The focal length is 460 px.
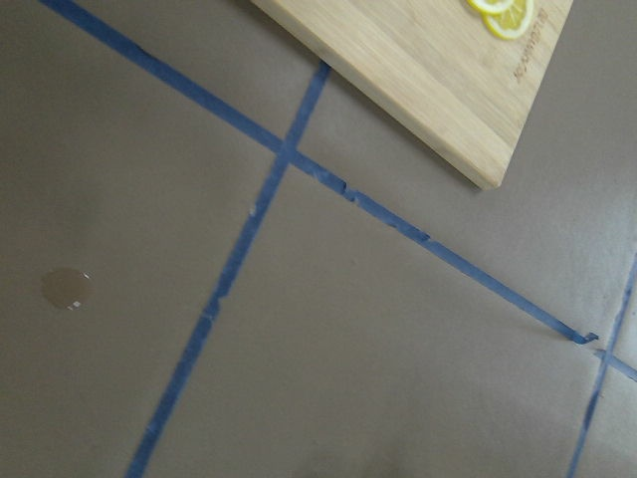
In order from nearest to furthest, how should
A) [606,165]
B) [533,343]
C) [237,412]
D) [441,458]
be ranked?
[237,412], [441,458], [533,343], [606,165]

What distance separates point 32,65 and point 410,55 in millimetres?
233

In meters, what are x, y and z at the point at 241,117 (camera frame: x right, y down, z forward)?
(-0.049, -0.078, 0.291)

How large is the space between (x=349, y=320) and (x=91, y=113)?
0.690 ft

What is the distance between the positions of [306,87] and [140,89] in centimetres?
10.5

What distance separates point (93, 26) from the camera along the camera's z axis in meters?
0.251

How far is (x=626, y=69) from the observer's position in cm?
47.3

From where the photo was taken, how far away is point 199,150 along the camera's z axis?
0.918 feet

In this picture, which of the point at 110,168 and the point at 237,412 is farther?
the point at 237,412

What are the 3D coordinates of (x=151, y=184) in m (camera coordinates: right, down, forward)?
(-0.097, -0.033, 0.268)

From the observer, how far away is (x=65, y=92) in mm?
247

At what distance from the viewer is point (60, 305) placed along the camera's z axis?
0.250 metres

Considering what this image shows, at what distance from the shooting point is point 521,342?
417 millimetres

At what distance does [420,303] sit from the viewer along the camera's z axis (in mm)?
362

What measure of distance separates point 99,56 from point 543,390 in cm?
44.9

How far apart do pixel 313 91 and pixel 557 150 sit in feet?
0.832

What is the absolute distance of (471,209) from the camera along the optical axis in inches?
15.05

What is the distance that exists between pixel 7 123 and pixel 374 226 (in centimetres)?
23.1

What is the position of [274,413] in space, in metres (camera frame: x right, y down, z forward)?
(-0.030, 0.115, 0.309)

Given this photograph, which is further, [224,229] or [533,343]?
[533,343]

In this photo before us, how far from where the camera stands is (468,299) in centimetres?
38.5

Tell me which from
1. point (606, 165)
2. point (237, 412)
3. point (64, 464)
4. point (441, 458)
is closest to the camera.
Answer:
point (64, 464)

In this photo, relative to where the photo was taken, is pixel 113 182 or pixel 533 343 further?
pixel 533 343
